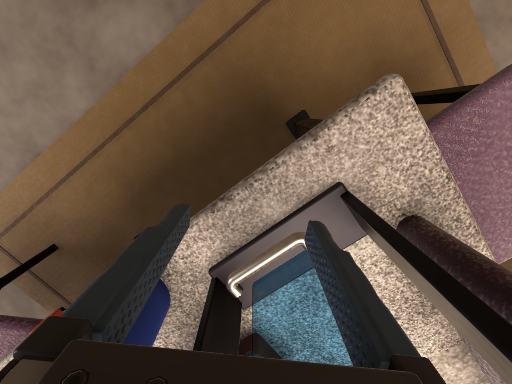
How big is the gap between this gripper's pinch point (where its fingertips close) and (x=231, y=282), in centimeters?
13.0

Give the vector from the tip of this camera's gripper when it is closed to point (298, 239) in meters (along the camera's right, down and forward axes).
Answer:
(0.049, 0.028, 0.085)

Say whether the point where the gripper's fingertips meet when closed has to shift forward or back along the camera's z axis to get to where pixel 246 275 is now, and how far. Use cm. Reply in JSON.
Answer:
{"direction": "forward", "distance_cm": 9.8}

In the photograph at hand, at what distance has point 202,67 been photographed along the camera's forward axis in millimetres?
971

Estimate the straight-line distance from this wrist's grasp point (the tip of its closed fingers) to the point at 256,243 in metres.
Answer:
0.22

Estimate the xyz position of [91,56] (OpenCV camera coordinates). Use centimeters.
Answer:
(-66.7, -55.0, 97.4)

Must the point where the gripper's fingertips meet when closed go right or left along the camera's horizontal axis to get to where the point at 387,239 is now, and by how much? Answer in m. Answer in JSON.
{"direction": "right", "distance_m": 0.130}

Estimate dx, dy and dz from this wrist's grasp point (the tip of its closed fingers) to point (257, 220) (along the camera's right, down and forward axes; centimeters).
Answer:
(0.7, 2.4, 21.6)

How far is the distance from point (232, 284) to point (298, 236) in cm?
9.2

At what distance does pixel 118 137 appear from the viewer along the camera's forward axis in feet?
3.46

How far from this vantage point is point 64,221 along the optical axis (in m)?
1.18

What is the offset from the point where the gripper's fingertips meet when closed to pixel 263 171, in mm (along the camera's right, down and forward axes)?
(16, -53, 196)

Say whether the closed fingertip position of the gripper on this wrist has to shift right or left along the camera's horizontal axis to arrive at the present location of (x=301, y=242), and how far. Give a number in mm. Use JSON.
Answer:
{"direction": "right", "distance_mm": 53}

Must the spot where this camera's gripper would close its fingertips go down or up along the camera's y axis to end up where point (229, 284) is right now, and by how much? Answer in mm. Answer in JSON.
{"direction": "down", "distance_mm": 82}

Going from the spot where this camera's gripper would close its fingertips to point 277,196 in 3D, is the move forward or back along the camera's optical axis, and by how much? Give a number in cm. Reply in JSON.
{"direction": "forward", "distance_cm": 20.4}

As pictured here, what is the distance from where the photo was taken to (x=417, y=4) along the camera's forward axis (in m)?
0.91

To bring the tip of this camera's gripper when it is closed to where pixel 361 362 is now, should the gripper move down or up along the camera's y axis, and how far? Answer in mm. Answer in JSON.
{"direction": "down", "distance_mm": 36}

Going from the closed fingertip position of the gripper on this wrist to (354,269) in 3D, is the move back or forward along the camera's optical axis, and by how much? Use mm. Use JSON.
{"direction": "back", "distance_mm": 53}
